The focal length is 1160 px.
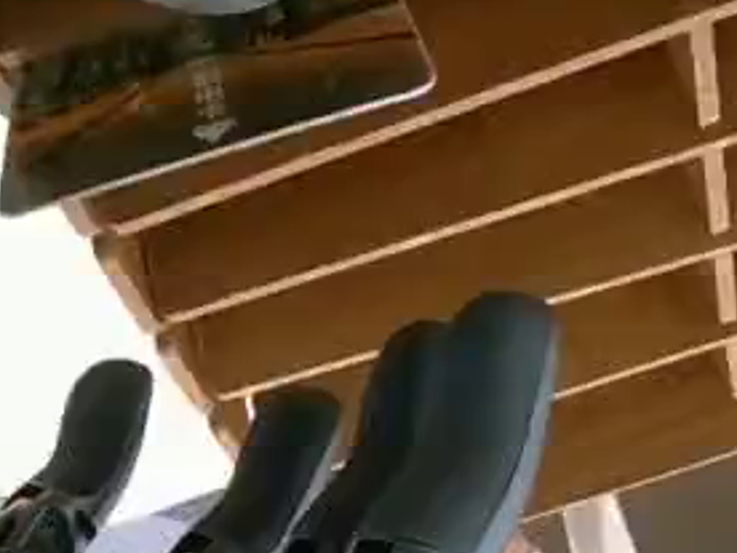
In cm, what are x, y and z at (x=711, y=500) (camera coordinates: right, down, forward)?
(11.1, 7.3, 37.4)

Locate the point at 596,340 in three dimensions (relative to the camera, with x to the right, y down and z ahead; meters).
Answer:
(0.046, 0.013, 0.237)

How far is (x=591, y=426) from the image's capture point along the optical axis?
0.849 feet

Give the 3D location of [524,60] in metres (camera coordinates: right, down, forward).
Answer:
(0.024, -0.033, 0.183)

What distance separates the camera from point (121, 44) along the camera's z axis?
159mm

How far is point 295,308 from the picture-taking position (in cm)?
22.2

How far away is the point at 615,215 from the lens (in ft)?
0.720

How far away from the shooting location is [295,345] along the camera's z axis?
0.721 feet

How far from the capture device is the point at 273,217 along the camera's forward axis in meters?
0.207

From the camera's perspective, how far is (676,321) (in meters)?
0.235

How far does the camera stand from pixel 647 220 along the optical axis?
0.715 feet

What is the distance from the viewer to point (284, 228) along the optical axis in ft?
0.676
